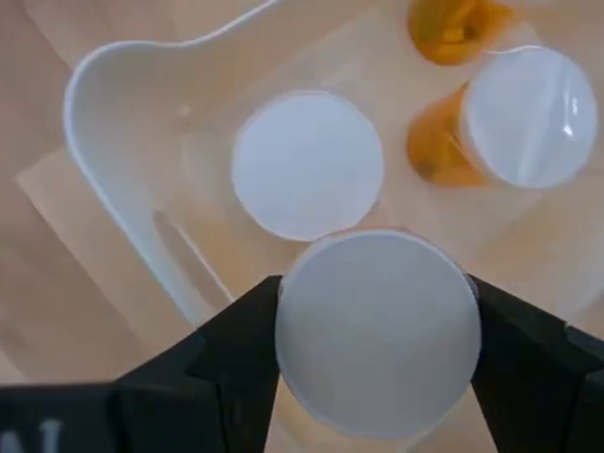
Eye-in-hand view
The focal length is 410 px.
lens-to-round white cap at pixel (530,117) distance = 123 millimeters
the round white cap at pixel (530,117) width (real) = 43 millimeters
